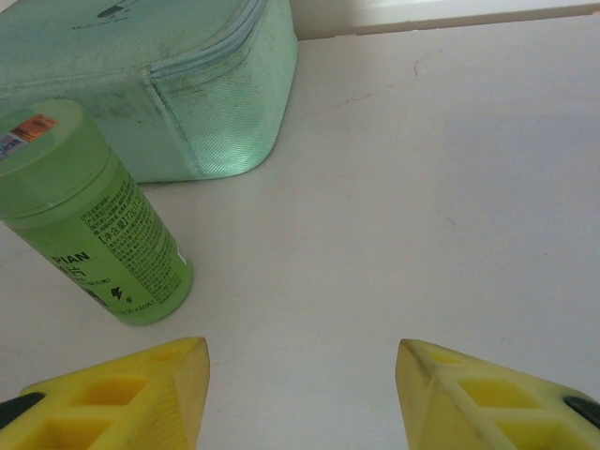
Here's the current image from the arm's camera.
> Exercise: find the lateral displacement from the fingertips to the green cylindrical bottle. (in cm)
8.5 left
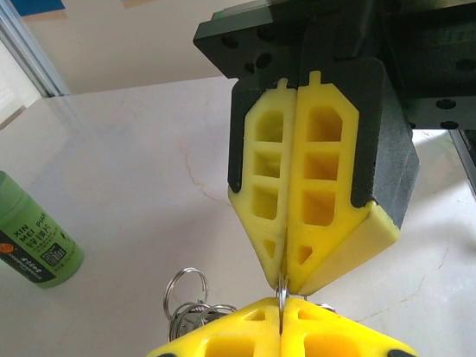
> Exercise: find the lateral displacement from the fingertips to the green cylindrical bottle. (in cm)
20.9 left
